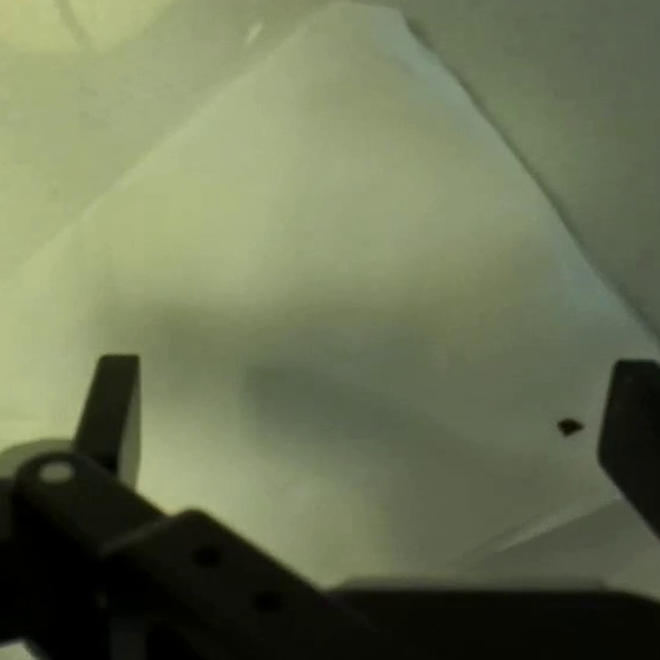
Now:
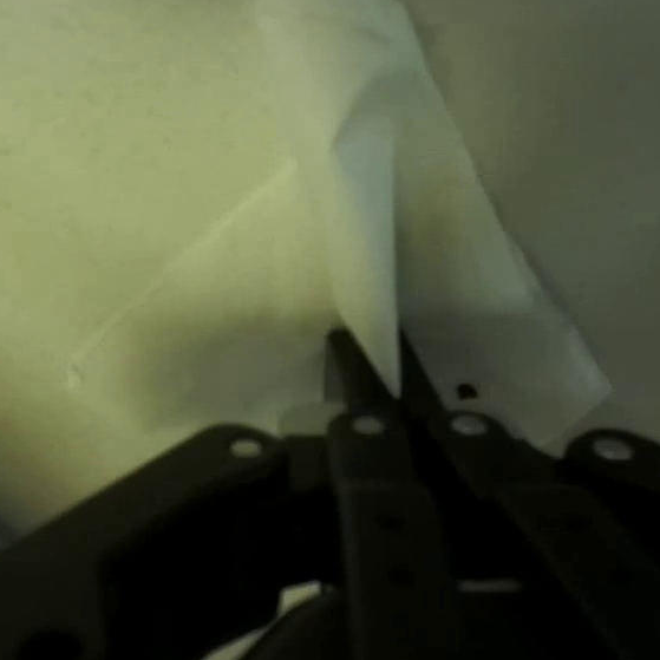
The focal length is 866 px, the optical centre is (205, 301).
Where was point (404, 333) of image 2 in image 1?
moved
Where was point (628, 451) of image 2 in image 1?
on the gripper
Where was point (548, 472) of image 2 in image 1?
on the gripper
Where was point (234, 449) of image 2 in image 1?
on the gripper
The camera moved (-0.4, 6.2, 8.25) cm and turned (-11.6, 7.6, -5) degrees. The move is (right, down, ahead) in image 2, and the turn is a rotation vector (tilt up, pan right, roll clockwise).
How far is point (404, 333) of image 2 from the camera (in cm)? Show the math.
Match in image 1: it moved, so can't triangulate
Estimated depth ≈ 16.2 cm
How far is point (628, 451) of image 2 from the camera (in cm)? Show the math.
Match in image 1: it moves with the camera, so can't triangulate
Estimated depth ≈ 11.8 cm
